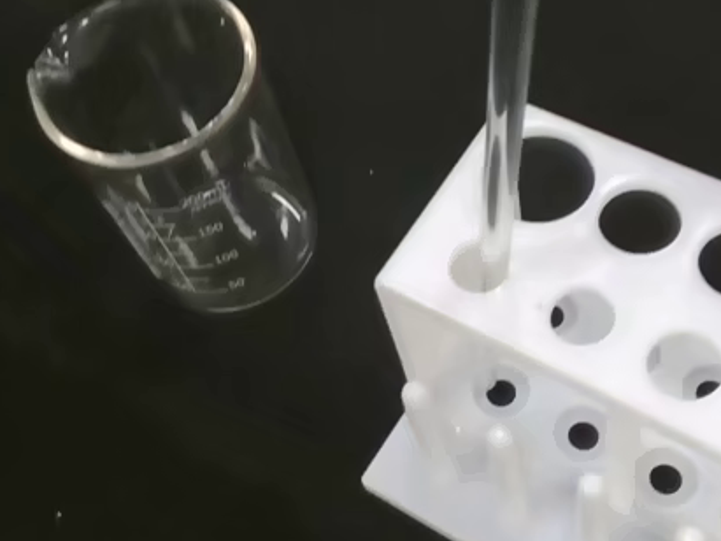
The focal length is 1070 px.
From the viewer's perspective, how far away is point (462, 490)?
34.1 cm

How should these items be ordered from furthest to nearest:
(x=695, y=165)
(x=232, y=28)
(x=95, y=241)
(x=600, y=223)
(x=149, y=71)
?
(x=95, y=241)
(x=695, y=165)
(x=149, y=71)
(x=232, y=28)
(x=600, y=223)

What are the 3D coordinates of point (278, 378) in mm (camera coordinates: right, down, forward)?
(-29, 38, 378)

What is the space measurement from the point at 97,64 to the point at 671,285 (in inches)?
7.82

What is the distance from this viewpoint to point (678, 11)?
0.428 metres

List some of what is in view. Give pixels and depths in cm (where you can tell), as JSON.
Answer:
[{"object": "white test tube rack", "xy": [693, 408], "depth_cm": 25.5}, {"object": "thin clear glass rod", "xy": [506, 93]}, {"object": "empty clear beaker", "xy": [181, 146]}]

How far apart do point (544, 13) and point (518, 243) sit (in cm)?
18.8

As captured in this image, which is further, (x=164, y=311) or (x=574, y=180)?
(x=164, y=311)

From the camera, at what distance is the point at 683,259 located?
273mm

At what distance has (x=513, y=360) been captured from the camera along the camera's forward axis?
0.914 ft

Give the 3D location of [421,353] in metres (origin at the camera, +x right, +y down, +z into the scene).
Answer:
(0.018, 0.025, 0.316)

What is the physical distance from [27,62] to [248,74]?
195 mm

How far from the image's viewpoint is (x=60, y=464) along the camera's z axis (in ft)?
1.237

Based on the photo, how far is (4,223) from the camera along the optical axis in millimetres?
435

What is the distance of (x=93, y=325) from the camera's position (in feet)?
1.322

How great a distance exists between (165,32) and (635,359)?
0.189 metres

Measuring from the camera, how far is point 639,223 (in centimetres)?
29.3

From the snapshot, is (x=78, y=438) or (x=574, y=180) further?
(x=78, y=438)
